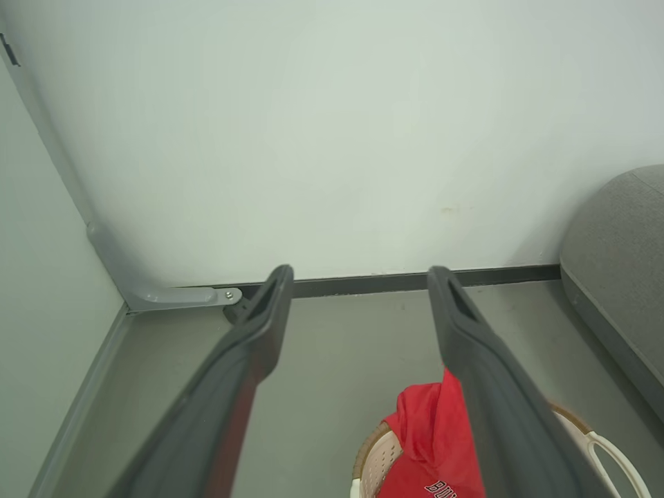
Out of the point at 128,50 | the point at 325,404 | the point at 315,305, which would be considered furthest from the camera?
the point at 315,305

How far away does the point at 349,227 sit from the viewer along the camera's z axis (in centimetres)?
65.7

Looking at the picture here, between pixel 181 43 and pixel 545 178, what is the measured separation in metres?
0.637

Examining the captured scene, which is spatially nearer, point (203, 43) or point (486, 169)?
point (203, 43)

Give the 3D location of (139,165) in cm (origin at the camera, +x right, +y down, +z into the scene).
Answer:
(-30.6, -13.3, 56.4)

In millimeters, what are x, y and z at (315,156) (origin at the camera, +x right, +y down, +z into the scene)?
(-27, -153, 571)

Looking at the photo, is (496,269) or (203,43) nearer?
(203,43)

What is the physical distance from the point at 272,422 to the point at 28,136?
0.531 metres

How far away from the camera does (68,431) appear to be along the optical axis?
1.593 feet

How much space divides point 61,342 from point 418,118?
0.631 metres

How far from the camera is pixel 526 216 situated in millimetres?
662

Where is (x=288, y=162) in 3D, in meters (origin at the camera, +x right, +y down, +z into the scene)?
(-0.071, -0.143, 0.573)

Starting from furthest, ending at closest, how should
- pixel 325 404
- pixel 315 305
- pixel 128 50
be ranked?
pixel 315 305
pixel 325 404
pixel 128 50

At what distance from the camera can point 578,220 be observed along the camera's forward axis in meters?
0.615

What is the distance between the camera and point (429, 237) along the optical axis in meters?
0.682

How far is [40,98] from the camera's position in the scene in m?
0.490

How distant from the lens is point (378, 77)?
0.502 meters

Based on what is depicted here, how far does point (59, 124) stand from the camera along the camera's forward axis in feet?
1.701

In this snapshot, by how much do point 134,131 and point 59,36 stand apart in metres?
0.138

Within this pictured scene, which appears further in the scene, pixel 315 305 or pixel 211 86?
pixel 315 305

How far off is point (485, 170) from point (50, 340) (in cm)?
72.9

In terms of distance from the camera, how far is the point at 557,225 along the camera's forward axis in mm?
678

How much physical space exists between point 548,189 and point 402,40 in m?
0.398
